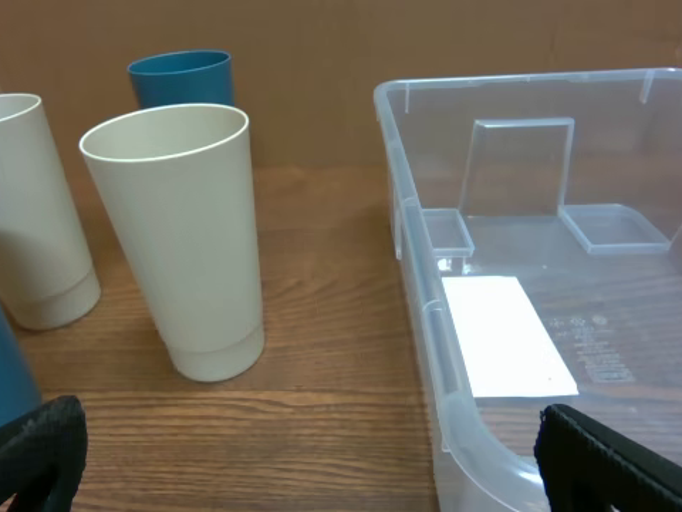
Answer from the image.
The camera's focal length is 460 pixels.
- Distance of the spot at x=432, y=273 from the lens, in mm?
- 197 mm from the camera.
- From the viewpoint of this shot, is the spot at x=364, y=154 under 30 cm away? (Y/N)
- N.
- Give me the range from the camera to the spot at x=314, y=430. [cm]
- 27.9 cm.
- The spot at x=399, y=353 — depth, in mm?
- It's 328 mm away.
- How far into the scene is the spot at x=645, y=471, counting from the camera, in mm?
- Close to 69 mm.
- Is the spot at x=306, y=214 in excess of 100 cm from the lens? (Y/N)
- N.
